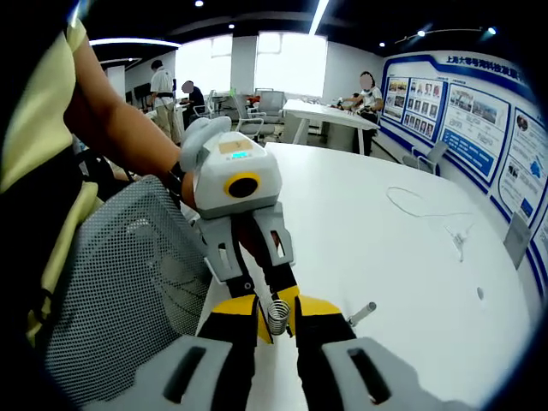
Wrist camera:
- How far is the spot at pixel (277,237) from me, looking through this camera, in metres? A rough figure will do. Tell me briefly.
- From where the picture was taken, the spot at pixel (277,237) is about 0.17 metres away.
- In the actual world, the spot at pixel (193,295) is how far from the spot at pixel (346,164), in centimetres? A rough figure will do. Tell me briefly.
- Going straight from the spot at pixel (193,295) to the spot at pixel (346,164) covers 60 centimetres.
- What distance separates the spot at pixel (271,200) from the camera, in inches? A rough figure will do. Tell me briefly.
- Measured from the camera, the spot at pixel (271,200) is 7 inches away.
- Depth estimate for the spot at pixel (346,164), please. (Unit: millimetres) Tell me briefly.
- The spot at pixel (346,164) has a depth from the camera of 599 millimetres.
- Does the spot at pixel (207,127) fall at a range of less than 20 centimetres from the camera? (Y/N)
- Y
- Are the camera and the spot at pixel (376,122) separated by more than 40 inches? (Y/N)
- Y
